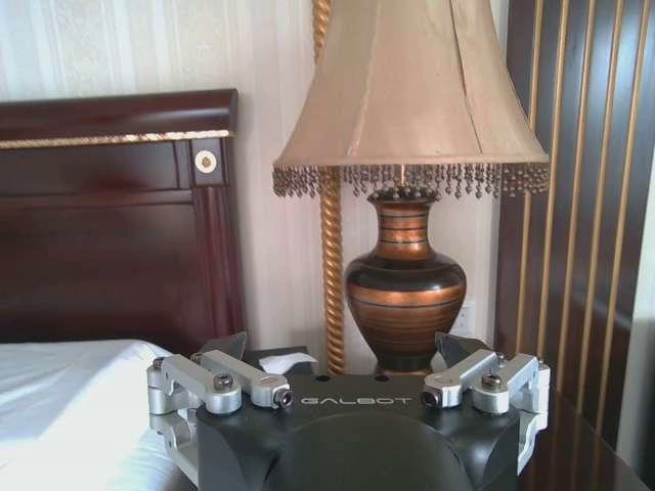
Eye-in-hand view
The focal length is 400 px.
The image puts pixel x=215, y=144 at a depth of 81.8 cm.
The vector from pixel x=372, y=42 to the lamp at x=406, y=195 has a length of 23.5 cm.
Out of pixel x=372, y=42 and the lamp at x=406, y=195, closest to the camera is pixel x=372, y=42.
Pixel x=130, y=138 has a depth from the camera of 83.1 cm.
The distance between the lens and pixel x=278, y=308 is 97.8 cm.
